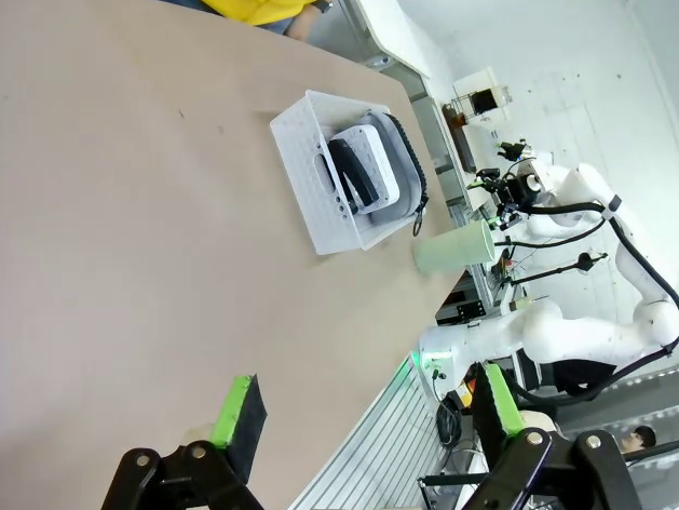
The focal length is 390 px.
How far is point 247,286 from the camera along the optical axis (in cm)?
40.6

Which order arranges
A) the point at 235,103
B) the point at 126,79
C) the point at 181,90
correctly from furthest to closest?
1. the point at 235,103
2. the point at 181,90
3. the point at 126,79

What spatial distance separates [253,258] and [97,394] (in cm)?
22.5

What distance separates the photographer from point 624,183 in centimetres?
244.3

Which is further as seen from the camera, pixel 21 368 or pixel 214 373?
pixel 214 373

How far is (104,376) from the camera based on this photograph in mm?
251

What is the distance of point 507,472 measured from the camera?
0.075m

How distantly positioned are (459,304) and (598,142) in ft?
5.686

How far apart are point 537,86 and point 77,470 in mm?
3316

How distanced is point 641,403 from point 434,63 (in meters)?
2.778

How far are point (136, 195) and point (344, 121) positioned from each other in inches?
16.36

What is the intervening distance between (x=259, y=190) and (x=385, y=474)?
67.4cm

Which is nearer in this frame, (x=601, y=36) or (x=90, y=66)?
(x=90, y=66)

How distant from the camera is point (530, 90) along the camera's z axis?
264.7 cm

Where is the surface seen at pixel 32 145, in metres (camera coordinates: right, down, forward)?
(-0.241, -0.087, 0.234)

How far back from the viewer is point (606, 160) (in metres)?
2.486

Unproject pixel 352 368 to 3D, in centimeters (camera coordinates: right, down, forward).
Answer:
(1.8, 15.8, 52.9)

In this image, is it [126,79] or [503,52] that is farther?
[503,52]

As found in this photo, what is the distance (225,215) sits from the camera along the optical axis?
1.318 ft

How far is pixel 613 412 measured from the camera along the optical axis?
2.243 m

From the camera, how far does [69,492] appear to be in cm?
19.5

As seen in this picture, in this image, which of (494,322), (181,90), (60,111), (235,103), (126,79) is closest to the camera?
(60,111)

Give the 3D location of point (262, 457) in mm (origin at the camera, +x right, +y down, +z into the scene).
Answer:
(-78, 205, 357)
